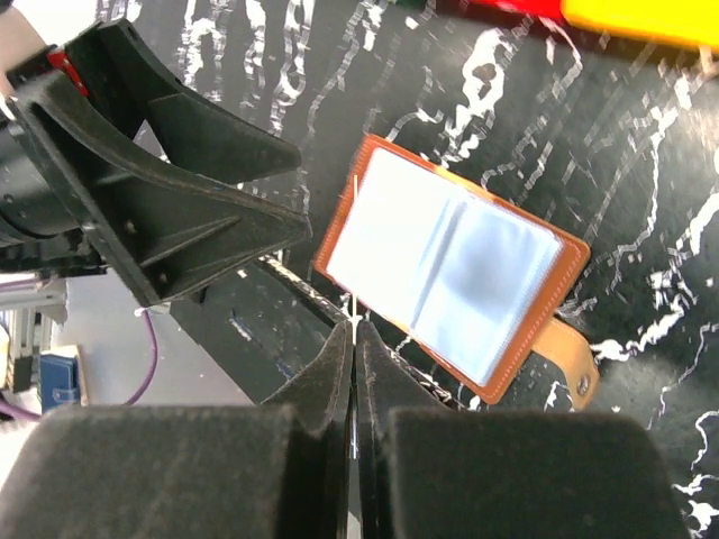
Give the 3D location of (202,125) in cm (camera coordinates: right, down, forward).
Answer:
(-8.9, -8.4, 24.7)

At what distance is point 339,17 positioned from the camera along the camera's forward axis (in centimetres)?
30.4

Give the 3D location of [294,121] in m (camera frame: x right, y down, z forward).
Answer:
(-0.050, -0.118, 0.341)

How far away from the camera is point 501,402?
10.06 inches

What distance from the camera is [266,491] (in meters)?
0.030

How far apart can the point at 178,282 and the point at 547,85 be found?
0.689 ft

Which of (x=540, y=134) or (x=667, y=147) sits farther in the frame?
(x=540, y=134)

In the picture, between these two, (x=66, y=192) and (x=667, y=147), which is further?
(x=667, y=147)

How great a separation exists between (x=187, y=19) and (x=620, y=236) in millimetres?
425

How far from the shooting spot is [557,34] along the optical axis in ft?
0.719

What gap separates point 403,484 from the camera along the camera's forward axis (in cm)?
3.2

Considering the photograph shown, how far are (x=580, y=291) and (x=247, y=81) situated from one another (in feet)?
1.009

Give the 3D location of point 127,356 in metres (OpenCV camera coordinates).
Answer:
(-0.308, 0.109, 0.579)

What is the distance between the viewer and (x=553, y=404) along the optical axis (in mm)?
237

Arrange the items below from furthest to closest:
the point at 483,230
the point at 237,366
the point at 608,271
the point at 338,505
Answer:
the point at 237,366, the point at 483,230, the point at 608,271, the point at 338,505

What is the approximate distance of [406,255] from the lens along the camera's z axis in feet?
0.906

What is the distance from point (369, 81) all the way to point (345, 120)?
0.031 m

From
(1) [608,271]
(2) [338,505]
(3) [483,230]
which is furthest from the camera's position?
(3) [483,230]

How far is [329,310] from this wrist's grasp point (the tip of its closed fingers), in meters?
0.191

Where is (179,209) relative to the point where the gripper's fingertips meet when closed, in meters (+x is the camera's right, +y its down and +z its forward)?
(-0.076, -0.047, 0.038)

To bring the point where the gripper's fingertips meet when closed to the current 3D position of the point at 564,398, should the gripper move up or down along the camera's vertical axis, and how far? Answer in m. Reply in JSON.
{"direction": "down", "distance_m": 0.046}

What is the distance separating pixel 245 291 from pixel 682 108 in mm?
338

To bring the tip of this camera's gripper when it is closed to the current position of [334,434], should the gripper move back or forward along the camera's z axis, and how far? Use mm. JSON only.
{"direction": "back", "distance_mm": 106}

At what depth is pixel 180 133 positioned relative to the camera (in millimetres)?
247

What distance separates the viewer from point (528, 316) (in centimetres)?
22.8

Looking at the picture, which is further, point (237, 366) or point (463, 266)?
point (237, 366)

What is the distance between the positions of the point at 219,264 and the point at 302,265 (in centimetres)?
14.0
